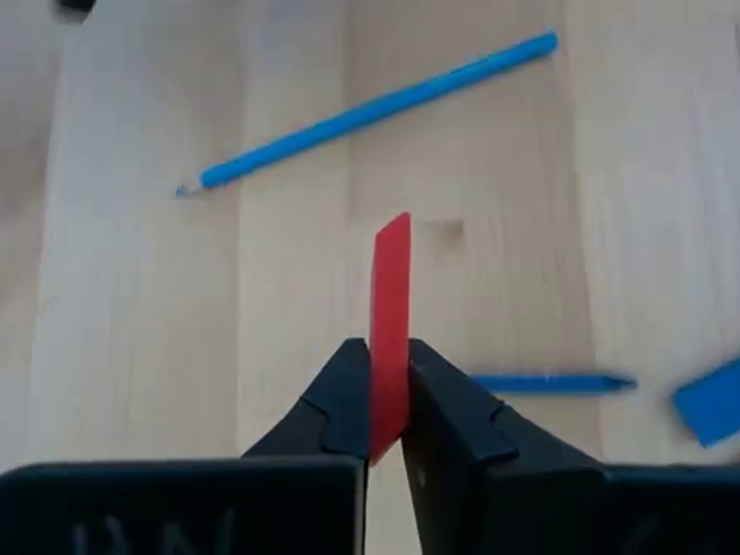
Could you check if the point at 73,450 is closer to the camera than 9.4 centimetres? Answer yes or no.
no

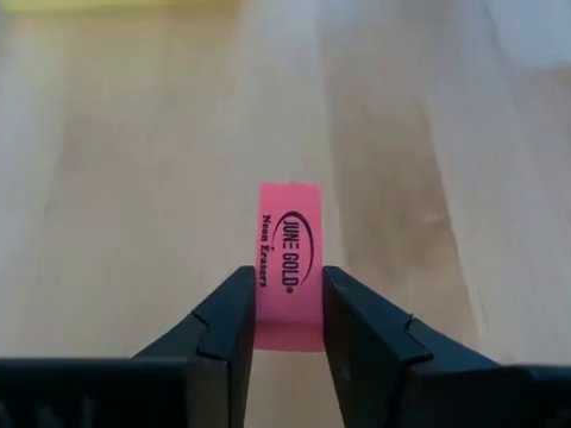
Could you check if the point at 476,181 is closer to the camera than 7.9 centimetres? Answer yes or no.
no

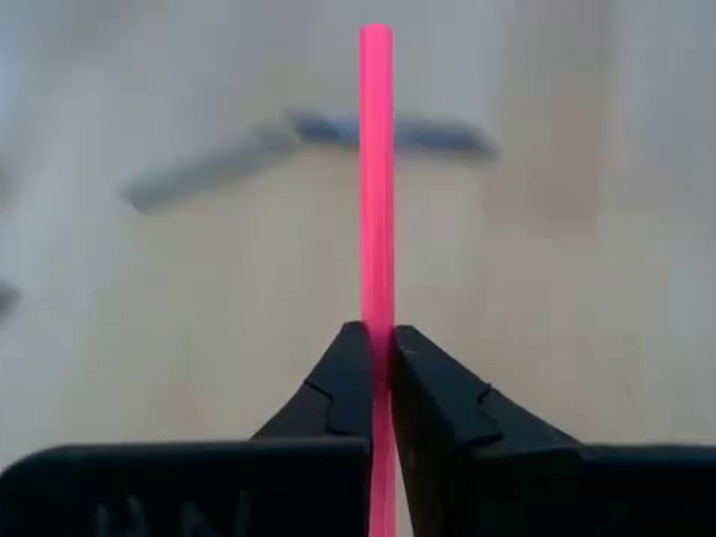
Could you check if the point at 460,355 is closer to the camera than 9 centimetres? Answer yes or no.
no

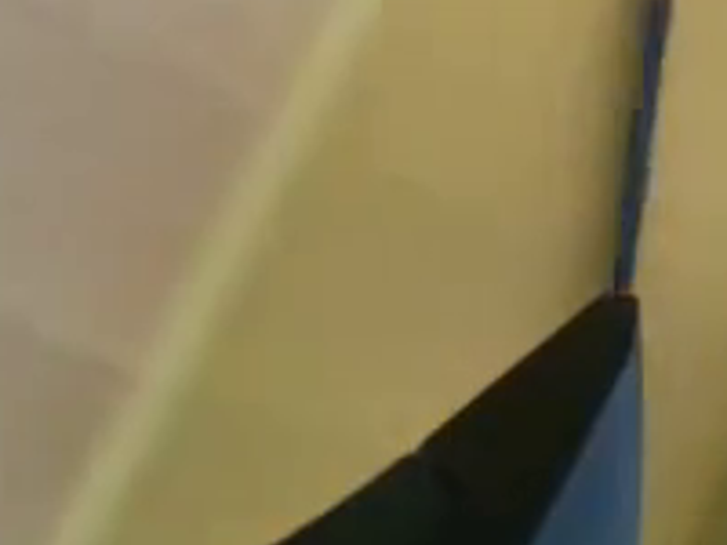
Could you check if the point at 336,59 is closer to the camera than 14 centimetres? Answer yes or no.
no

